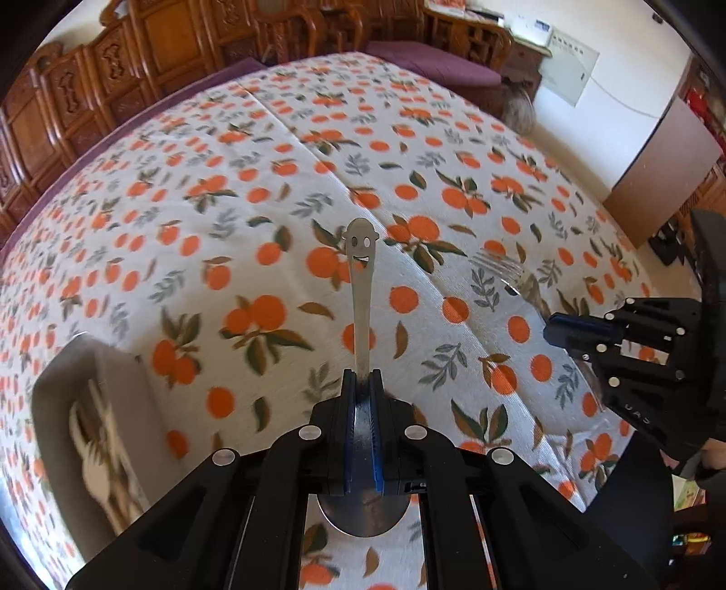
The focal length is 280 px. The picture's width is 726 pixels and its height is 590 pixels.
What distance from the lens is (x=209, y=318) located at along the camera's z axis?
179mm

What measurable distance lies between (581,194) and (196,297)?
1.489ft

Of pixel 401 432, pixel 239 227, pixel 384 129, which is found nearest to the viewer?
pixel 401 432

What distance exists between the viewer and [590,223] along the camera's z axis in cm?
24.4

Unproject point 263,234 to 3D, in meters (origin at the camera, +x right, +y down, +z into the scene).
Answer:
(-0.079, -0.060, 0.209)

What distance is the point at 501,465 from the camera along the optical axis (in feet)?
0.201

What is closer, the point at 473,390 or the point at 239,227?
the point at 473,390

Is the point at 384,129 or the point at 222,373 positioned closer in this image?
the point at 222,373

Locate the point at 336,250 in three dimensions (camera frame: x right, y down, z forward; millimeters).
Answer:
(-20, -44, 205)

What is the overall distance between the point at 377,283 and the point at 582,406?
0.634 ft

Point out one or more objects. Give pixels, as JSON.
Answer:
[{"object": "grey holder", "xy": [113, 408]}]

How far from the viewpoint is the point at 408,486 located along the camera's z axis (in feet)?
0.214

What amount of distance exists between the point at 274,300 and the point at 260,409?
74mm

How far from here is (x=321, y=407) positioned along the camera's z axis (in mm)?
97

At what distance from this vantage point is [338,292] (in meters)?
0.191

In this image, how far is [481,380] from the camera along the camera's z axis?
17.0cm

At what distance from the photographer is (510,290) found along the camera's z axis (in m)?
0.199

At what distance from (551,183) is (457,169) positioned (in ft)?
0.461
